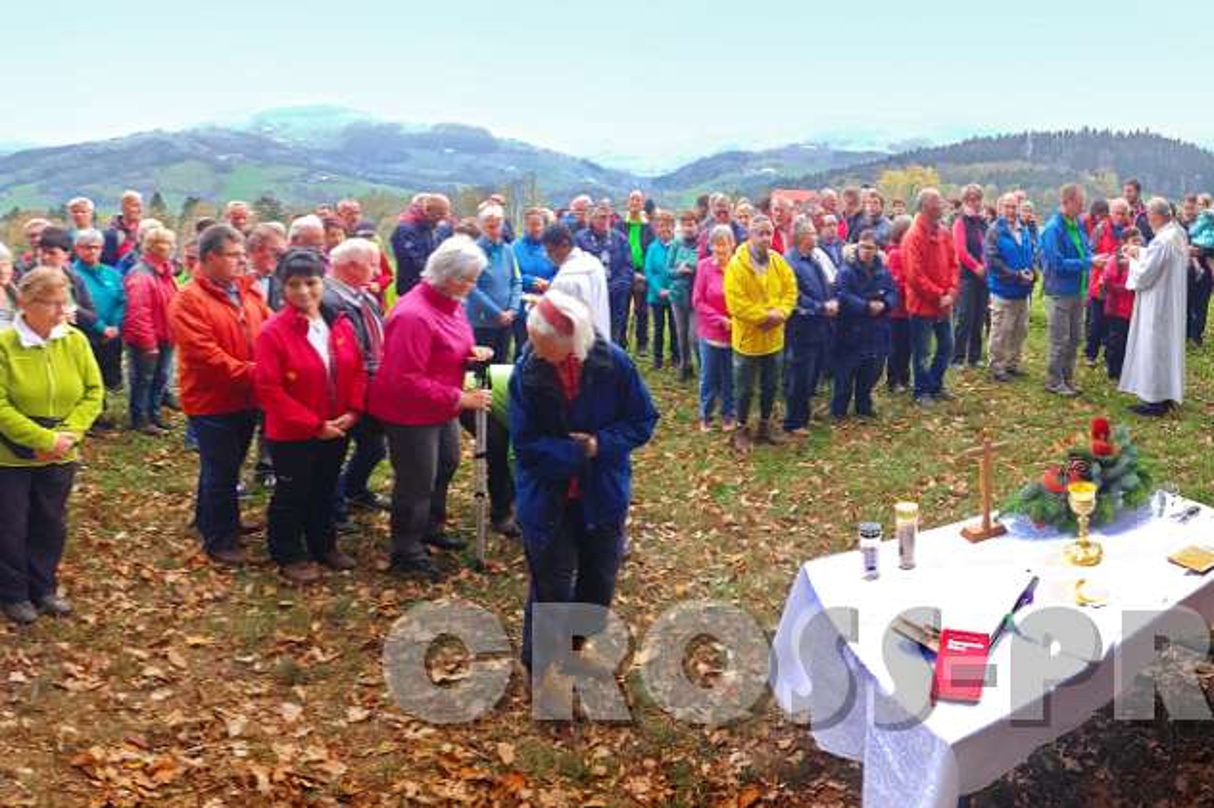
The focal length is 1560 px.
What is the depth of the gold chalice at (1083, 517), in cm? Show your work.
Edge pixels: (1085, 480), (1084, 568)
True span: about 36.9 cm
Span in pixels = sqrt((1085 - 1084)^2 + (568 - 480)^2) = 88 px
Distance from the camera = focal length * true span / span in pixels = 1560 * 36.9 / 88 = 654.1 cm
